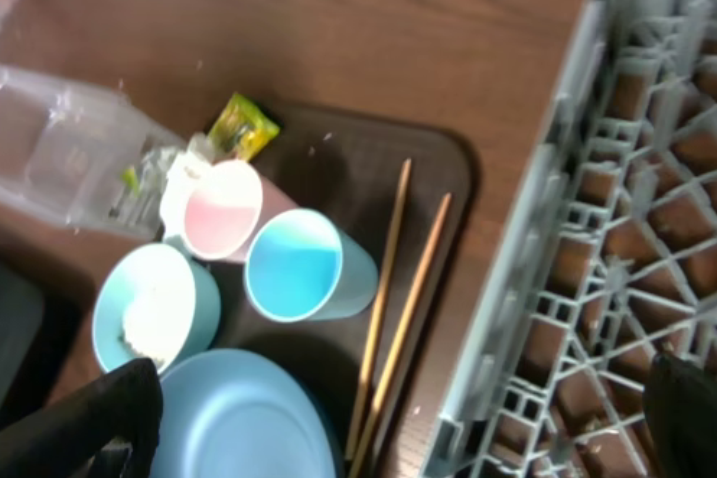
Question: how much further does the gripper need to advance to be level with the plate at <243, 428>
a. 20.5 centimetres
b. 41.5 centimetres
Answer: a.

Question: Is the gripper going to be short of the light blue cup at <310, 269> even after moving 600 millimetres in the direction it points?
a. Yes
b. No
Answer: b.

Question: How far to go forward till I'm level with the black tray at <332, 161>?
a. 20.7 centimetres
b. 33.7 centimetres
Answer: b.

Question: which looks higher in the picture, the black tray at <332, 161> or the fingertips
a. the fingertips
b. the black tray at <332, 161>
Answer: b.

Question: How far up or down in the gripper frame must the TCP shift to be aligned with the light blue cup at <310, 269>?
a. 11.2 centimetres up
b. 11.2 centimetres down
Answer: b.

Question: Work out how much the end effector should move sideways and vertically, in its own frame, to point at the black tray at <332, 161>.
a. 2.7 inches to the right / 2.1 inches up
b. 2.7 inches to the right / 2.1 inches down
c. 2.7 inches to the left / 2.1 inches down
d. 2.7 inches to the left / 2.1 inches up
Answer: c.

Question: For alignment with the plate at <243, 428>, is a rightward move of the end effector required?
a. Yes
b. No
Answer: b.

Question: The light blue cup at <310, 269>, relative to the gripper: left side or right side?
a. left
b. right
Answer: a.

